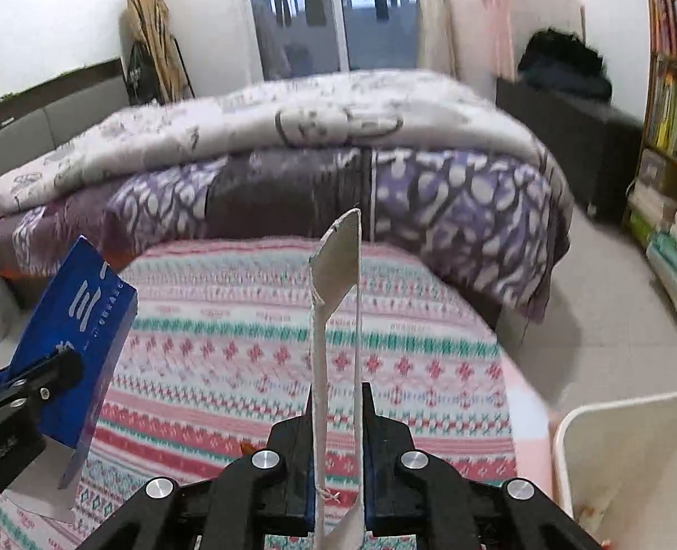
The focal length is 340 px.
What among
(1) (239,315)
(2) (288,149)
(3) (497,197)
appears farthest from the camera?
(2) (288,149)

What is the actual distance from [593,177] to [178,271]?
1.221 meters

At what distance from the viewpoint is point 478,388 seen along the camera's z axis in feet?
0.898

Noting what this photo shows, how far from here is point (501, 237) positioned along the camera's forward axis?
0.423 metres

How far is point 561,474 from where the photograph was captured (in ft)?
0.626

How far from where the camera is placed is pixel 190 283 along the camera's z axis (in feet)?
1.420

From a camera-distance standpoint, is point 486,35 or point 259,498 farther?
point 486,35

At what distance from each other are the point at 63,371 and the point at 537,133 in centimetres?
179.5

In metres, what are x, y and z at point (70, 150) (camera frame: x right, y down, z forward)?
(-1.279, -0.640, 1.191)

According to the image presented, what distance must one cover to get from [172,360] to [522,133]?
0.617 m

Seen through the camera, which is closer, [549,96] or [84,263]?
[84,263]

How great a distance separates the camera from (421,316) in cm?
35.1

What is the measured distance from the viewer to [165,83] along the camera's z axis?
2023mm

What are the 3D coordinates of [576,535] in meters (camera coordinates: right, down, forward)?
(0.044, 0.046, 0.037)

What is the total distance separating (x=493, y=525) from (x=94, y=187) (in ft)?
3.064

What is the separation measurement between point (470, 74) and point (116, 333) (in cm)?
249.1

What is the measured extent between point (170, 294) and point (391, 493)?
42.5 cm

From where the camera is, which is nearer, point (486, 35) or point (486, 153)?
point (486, 153)

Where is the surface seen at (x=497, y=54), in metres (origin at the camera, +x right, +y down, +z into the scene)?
(0.956, -1.396, 1.626)

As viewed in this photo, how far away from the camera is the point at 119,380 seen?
31.4 cm

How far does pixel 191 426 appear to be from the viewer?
0.879ft

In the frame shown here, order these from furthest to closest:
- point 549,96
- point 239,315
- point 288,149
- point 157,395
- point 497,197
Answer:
1. point 549,96
2. point 288,149
3. point 497,197
4. point 239,315
5. point 157,395

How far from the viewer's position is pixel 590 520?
11.40 inches
